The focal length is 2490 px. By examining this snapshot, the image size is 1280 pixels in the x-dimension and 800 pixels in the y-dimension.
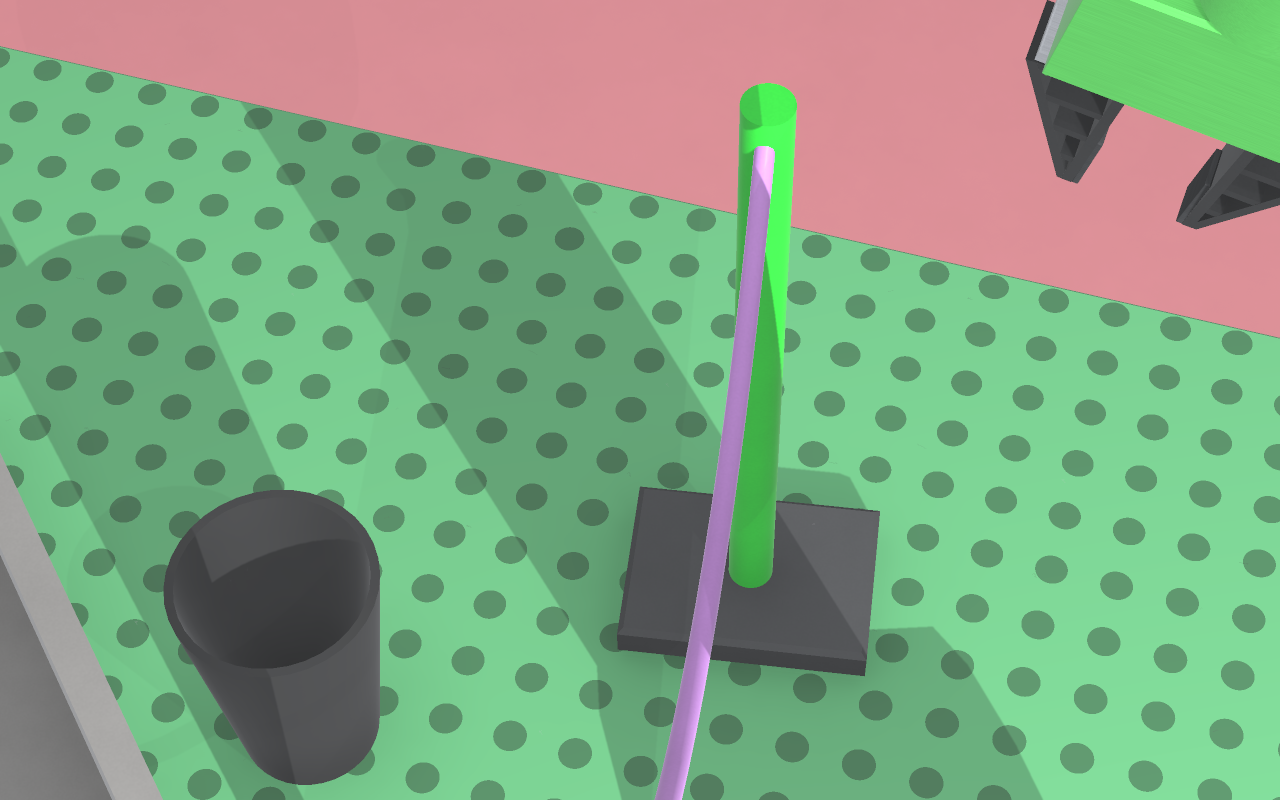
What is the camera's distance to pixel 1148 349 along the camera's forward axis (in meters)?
0.947

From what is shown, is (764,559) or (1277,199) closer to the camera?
(1277,199)

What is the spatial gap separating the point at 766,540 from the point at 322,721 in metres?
0.163

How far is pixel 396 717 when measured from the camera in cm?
86.5

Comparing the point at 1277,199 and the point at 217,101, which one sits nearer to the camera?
the point at 1277,199

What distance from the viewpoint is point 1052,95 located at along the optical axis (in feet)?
2.345

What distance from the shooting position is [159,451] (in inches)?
36.58

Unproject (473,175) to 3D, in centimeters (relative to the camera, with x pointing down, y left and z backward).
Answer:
(-9.0, 6.7, -100.1)

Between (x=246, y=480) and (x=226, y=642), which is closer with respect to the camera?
(x=226, y=642)

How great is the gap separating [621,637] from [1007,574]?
0.465 feet

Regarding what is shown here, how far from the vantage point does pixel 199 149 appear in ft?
3.318

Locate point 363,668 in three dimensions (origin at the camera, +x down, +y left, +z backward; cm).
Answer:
(8.6, 8.9, -79.9)

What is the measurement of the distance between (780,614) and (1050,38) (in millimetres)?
256

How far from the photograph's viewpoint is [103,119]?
1.021 metres

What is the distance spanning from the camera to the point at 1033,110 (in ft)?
7.068

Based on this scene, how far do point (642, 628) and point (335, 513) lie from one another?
0.416 ft

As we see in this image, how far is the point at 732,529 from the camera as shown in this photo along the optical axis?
850 mm
